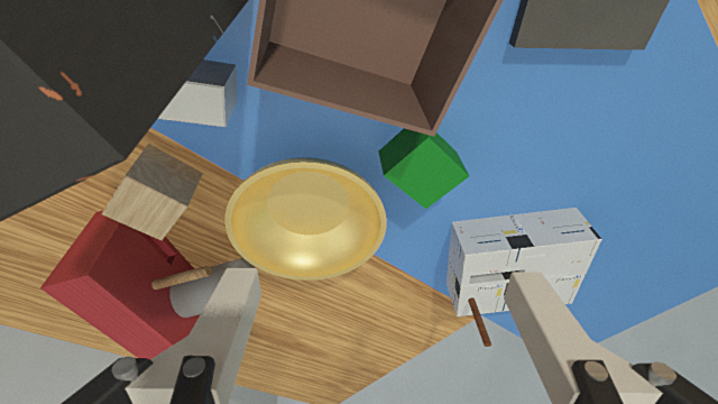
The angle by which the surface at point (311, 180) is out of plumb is 90°.
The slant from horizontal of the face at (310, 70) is 90°.
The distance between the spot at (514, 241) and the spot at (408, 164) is 106 mm.
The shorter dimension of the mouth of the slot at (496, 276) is 10 mm.
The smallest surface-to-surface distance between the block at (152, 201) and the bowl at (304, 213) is 20 mm.
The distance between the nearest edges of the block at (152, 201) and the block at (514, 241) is 180 mm.
